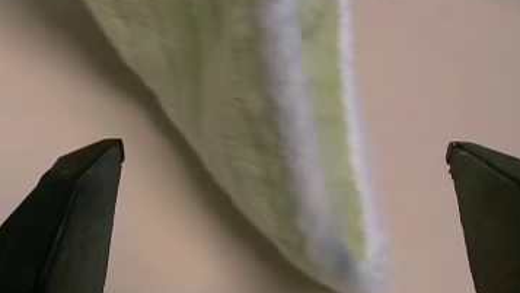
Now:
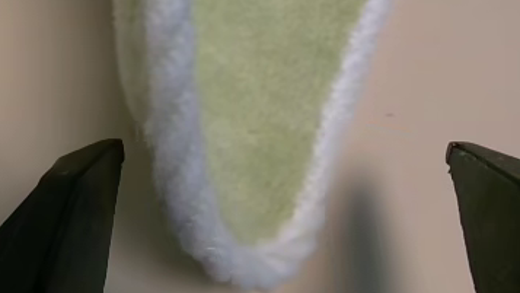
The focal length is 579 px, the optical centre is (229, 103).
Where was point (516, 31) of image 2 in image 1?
[428, 89]
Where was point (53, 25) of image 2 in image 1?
[75, 132]
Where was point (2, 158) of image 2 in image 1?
hidden
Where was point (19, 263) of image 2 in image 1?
on the gripper
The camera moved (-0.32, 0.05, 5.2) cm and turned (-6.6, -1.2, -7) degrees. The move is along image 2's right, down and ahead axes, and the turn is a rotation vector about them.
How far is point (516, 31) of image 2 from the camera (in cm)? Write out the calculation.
Same point in image 1: (428, 89)
Lens distortion: small
With the camera's turn undone = (428, 89) rotated by (6.6, 1.2, 7) degrees = (447, 47)
Shift in x = 447 - 516 = -69 px
Pixels from centre = 447 - 229 = 218 px
Depth = (focal length · move right - pixels from centre · move ahead) / shift = (579 · (-0.32) - 218 · 5.2) / (-69) = (-185.28 - 1133.6) / (-69) = -1318.88 / (-69) = 19.1 cm
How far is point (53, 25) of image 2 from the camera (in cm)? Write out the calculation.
Same point in image 1: (75, 132)
Lens distortion: small
With the camera's turn undone = (75, 132) rotated by (6.6, 1.2, 7) degrees = (89, 47)
Shift in x = 89 - 53 = 36 px
Pixels from centre = 89 - 229 = -140 px
Depth = (focal length · move right - pixels from centre · move ahead) / shift = (579 · (-0.32) - (-140) · 5.2) / 36 = (-185.28 - (-728)) / 36 = 542.72 / 36 = 15.1 cm
